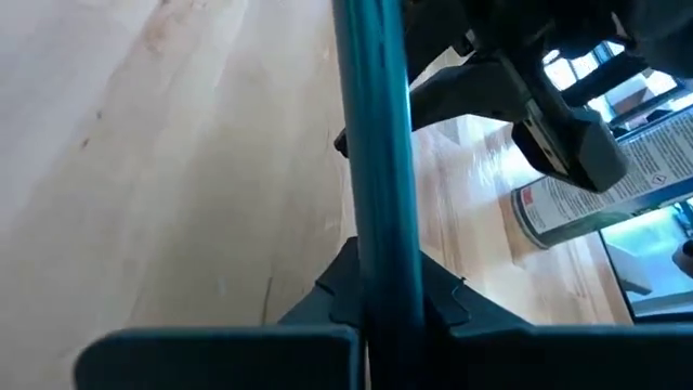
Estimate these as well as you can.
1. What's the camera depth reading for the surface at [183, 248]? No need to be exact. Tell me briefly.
About 14cm from the camera.
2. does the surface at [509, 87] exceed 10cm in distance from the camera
yes
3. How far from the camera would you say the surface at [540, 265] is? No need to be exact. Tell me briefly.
The camera is 31cm from the surface at [540, 265].
